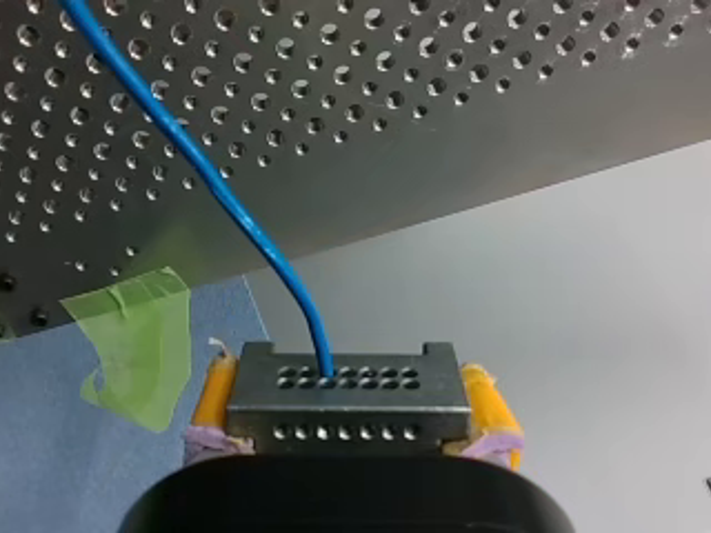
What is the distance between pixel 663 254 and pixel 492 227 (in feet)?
0.516

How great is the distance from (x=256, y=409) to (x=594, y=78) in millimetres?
275

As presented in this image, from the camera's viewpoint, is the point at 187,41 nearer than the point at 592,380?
Yes

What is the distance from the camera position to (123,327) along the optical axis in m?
0.400

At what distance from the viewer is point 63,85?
29.8cm

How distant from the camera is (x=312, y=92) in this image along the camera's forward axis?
0.313 m

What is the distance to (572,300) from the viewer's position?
647 millimetres

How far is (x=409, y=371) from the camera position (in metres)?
0.120

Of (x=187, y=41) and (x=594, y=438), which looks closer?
(x=187, y=41)

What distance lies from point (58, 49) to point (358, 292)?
0.391m

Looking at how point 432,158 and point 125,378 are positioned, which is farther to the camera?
point 125,378

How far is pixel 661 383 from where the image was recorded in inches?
27.55

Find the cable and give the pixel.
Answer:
[212, 180]

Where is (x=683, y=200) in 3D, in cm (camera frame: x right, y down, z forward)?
(29.2, -5.8, 60.7)

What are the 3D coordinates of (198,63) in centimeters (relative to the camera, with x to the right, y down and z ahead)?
(-6.9, -9.0, 29.8)

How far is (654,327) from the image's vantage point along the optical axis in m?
0.673

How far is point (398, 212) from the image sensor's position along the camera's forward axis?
366mm

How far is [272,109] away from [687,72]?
0.199m
